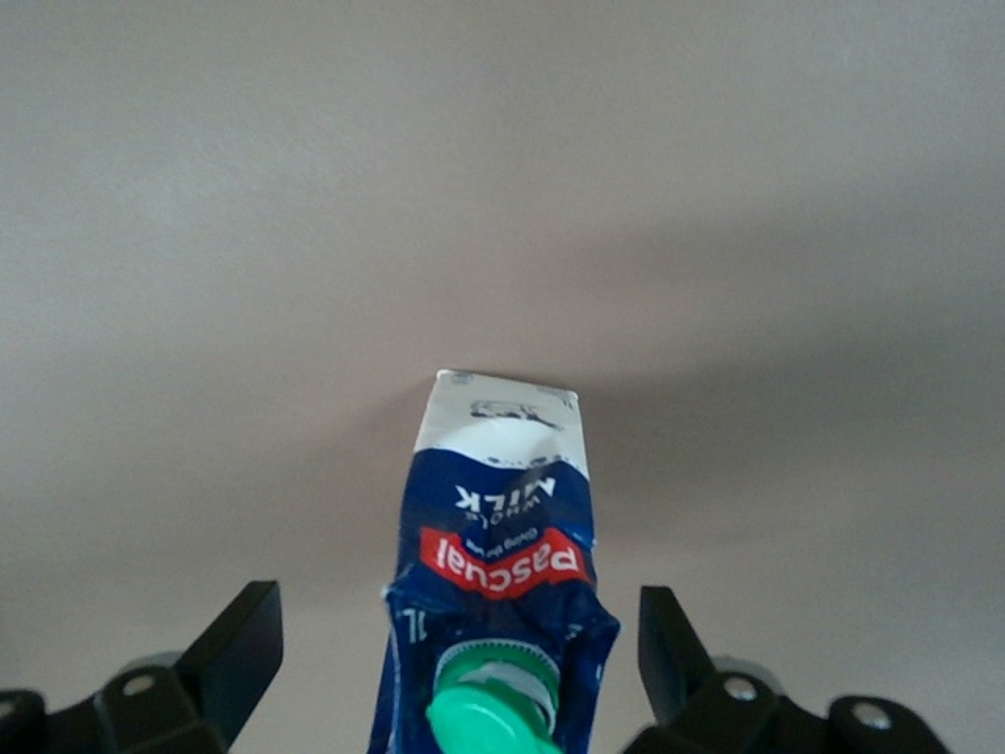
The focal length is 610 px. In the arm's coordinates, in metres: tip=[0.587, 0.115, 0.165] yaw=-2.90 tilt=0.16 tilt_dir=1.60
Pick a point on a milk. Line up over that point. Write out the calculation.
Milk: at (503, 503)
Spot straight below the gripper: (466, 600)
Error right in the image ≈ 0.008 m
Error up in the image ≈ 0.009 m
Image right, in the arm's axes = (cos(yaw), sin(yaw)) = (cos(-2.90), sin(-2.90)) = (-0.971, -0.239)
Image up, in the arm's axes = (-sin(yaw), cos(yaw)) = (0.239, -0.971)
Move = error right × image right + error up × image up = 0.008 × (-0.971, -0.239) + 0.009 × (0.239, -0.971) = (-0.006, -0.011) m
Goal = tip + move = (0.587, 0.115) + (-0.006, -0.011) = (0.581, 0.104) m
Distance to move = √((-0.006)² + (-0.011)²) = 0.013 m
Lined up before the move (within 0.02 m)? 0.013 < 0.02, so yes
